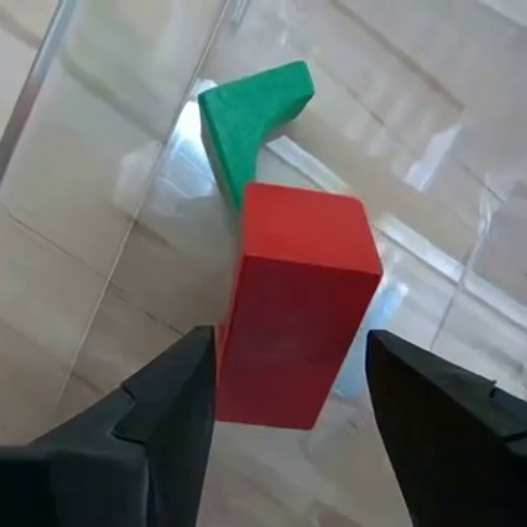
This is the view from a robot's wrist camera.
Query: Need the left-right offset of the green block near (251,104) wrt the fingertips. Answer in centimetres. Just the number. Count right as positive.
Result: -1.2
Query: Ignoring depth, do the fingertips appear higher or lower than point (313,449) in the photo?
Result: higher
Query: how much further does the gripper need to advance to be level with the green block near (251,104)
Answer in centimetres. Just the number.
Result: 3.2
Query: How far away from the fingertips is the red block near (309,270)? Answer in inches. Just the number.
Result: 0.8
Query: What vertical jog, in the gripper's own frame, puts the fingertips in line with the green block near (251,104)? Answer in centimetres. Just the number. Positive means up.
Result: 5.2
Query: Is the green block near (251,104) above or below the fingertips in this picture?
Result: above
